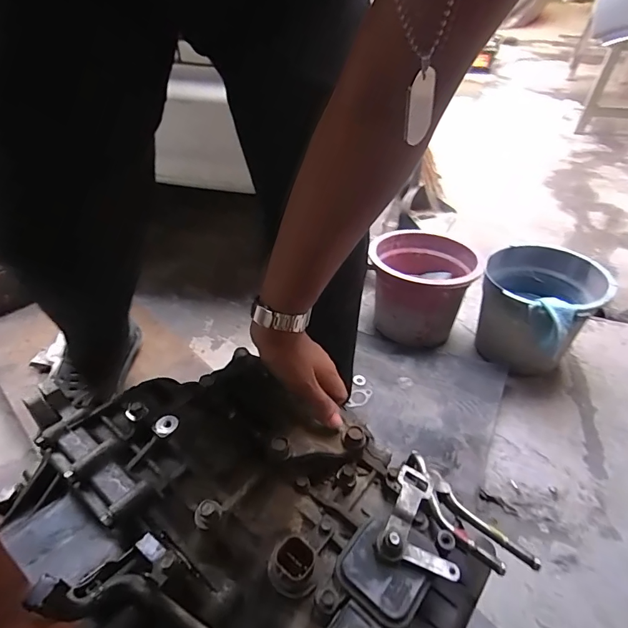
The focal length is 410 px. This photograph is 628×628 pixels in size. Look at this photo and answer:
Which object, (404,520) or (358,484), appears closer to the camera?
(404,520)

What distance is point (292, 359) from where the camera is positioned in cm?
41.9

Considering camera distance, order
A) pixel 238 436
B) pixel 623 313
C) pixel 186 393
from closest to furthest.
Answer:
pixel 238 436, pixel 186 393, pixel 623 313

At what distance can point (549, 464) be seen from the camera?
0.808m

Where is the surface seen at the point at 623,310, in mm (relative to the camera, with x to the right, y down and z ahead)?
(951, -11, 1259)

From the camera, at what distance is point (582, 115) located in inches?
85.45

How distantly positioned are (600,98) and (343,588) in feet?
9.138

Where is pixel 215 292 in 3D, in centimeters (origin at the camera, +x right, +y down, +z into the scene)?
(-28.1, -6.1, 116.3)

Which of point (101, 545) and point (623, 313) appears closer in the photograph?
point (101, 545)

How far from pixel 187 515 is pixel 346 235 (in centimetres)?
28.3

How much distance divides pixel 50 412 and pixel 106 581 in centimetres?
20.0

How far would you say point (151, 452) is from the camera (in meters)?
0.388

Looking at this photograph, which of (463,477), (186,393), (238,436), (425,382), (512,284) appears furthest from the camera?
(512,284)

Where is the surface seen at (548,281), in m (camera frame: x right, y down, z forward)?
(0.573, -0.079, 1.002)

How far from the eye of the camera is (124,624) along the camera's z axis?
0.286m

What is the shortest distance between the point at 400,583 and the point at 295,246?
11.54 inches

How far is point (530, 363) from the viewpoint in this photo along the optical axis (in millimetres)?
1013

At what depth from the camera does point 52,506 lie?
0.376 m

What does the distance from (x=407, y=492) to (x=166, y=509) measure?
8.21 inches

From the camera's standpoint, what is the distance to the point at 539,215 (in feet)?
5.836

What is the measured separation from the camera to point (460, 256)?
101.7 centimetres

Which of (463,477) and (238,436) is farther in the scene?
(463,477)

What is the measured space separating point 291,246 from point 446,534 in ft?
0.945
